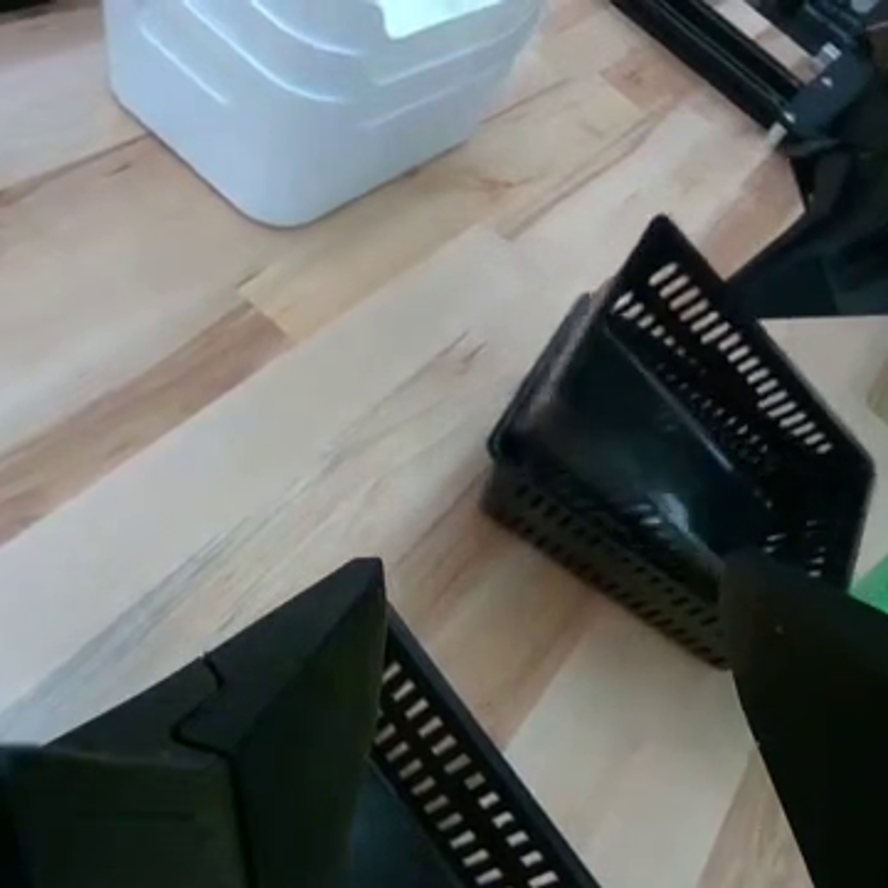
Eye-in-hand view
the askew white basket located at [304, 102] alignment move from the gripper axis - 8.1 cm left, 7.9 cm up
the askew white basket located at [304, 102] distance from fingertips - 27.8 cm
